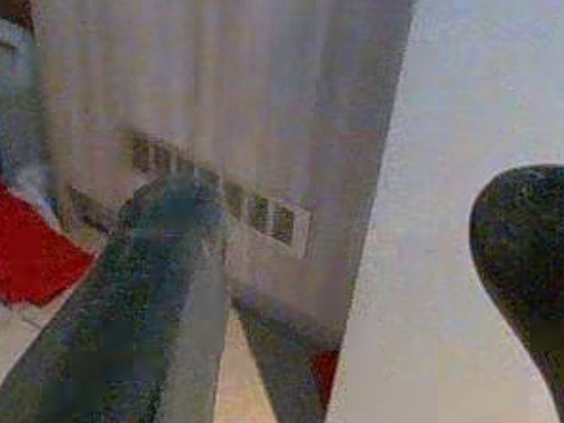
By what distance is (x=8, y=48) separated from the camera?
1.01 m

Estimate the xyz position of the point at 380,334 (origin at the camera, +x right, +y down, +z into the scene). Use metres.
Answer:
(0.080, 0.099, 0.634)

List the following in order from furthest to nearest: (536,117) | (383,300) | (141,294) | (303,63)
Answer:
(303,63) > (383,300) > (536,117) > (141,294)

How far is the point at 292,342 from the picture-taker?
3.197ft

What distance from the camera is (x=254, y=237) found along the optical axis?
2.914 feet

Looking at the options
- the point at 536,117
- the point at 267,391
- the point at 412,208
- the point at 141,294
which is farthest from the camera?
the point at 267,391

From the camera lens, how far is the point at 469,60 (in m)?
0.46

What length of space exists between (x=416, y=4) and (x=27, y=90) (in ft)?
2.29

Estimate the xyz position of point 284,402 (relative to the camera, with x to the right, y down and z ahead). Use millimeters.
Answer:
(4, 222, 917)

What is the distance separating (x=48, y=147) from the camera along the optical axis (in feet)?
3.34

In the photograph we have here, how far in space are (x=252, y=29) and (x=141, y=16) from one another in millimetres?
143

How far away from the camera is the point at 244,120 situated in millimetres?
809

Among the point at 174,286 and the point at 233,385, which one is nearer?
the point at 174,286

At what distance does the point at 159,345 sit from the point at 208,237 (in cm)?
2.3

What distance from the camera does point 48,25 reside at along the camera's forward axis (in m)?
0.90

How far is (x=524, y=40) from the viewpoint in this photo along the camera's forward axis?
0.43 meters

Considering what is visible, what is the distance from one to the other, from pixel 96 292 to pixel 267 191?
76.8 centimetres

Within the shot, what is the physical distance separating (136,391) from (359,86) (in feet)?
2.16

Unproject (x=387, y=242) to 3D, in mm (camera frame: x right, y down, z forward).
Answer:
(78, 23, 572)

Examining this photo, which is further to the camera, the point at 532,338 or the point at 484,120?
the point at 484,120

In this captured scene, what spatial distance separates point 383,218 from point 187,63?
0.35 m

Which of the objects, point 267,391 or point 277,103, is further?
point 267,391

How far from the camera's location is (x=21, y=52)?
100.6cm
